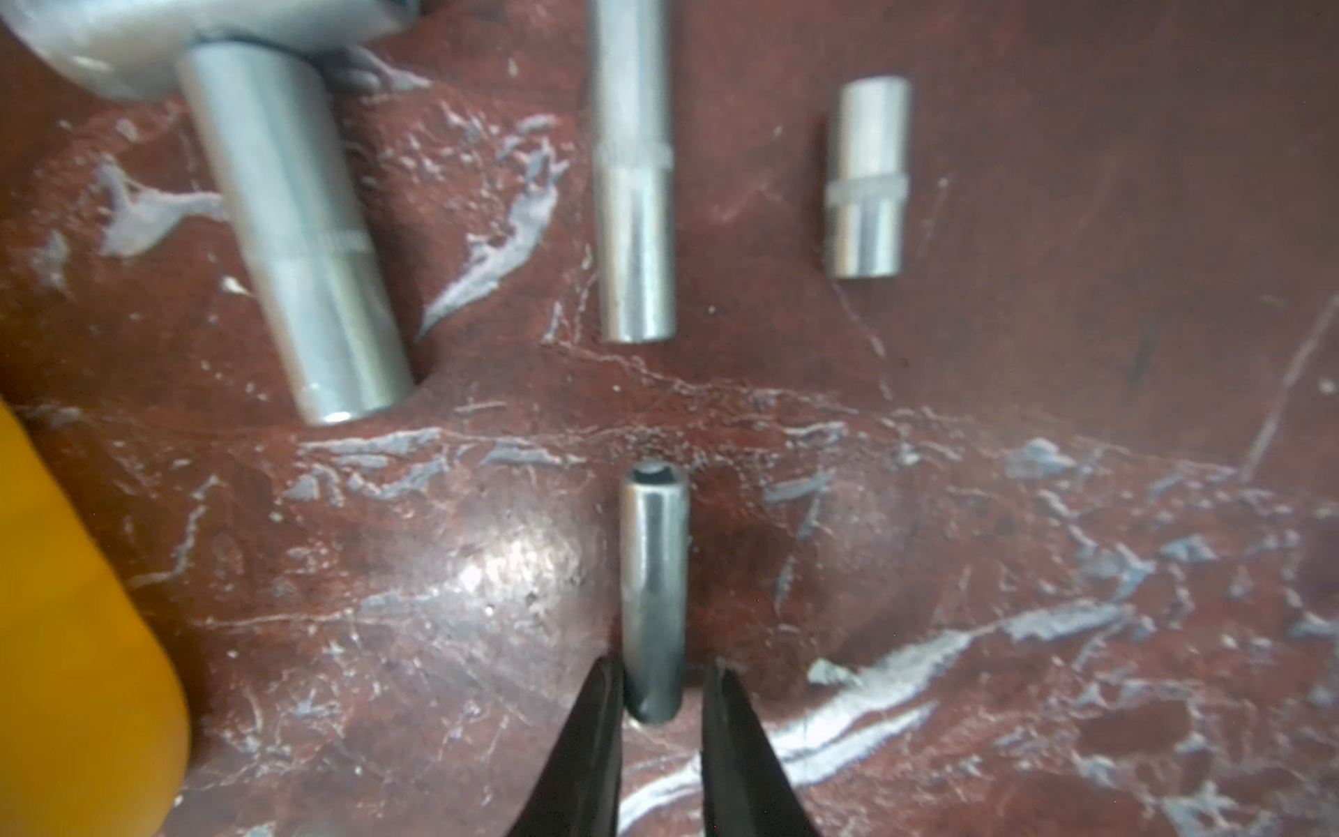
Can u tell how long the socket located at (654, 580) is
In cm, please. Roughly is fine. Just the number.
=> 5
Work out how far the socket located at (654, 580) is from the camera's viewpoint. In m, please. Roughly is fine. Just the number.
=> 0.09
